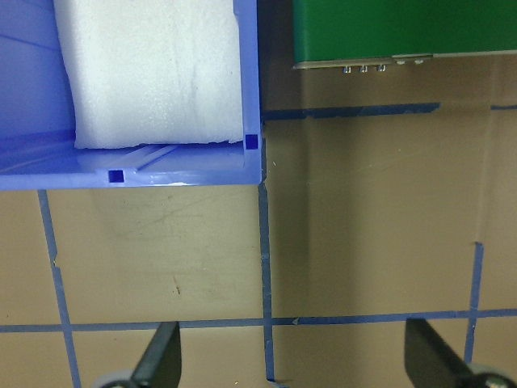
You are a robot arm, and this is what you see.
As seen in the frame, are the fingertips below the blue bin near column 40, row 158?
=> Yes.
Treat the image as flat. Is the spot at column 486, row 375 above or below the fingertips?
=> Below.
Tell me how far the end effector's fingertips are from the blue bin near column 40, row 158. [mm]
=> 266 mm.
